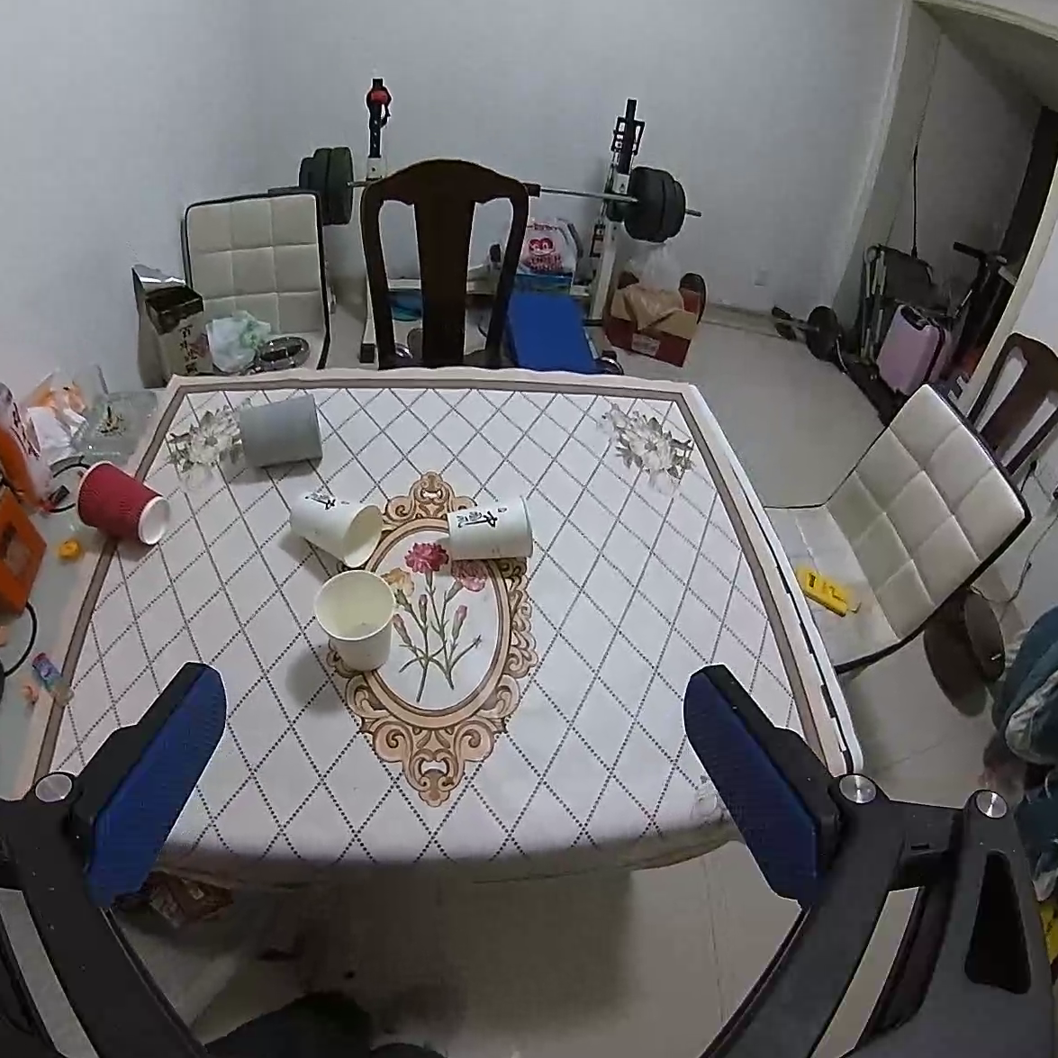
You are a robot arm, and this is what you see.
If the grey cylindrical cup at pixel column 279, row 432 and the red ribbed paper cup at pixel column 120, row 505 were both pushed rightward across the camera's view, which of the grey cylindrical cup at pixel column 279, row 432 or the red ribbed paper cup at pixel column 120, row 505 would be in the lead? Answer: the grey cylindrical cup
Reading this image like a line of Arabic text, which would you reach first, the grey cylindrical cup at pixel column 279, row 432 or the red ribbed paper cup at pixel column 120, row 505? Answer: the grey cylindrical cup
